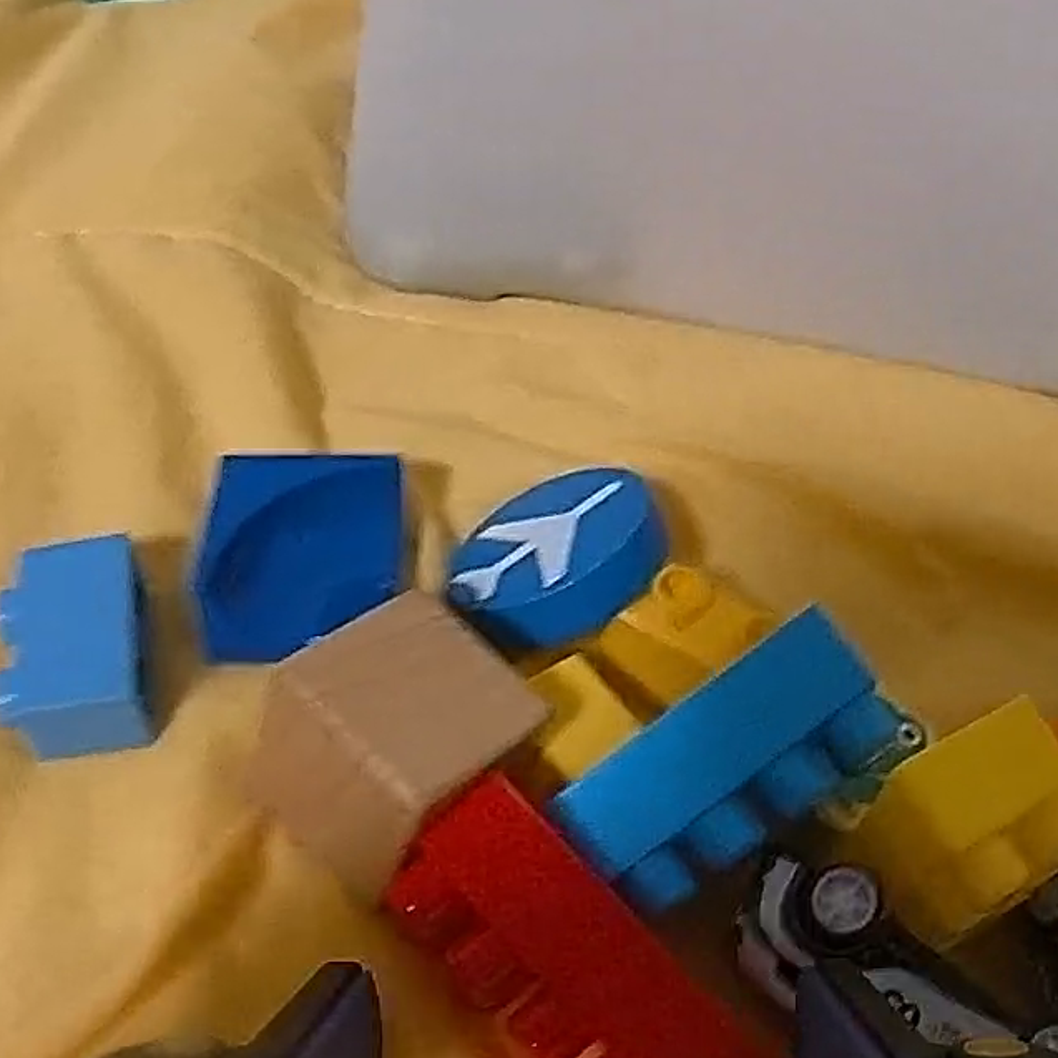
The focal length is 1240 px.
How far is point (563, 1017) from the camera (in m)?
0.158
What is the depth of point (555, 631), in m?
0.202
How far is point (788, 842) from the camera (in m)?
0.178
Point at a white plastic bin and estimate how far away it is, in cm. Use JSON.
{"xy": [834, 82], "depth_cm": 22.2}
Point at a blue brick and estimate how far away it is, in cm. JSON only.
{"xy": [731, 761], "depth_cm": 17.1}
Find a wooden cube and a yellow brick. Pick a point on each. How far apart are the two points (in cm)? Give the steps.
Wooden cube: at (394, 753), depth: about 16.3 cm
Yellow brick: at (982, 819), depth: about 16.6 cm
Difference in the image plane: about 8.1 cm
Depth difference = 16.6 - 16.3 = 0.3 cm
Distance = sqrt(difference in the image plane^2 + depth difference^2) = sqrt(8.1^2 + 0.3^2) = 8.1 cm
